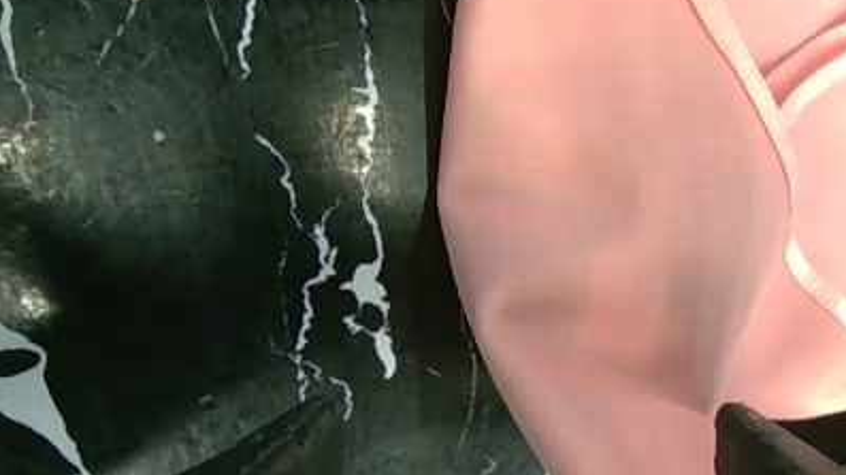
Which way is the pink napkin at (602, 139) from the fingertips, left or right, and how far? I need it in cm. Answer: About 1.4 cm to the right, I think.
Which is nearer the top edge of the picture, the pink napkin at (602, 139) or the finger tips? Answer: The pink napkin at (602, 139) is closer to the top edge than the finger tips.
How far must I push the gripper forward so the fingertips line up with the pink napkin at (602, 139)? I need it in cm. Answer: About 7.3 cm along the axis.
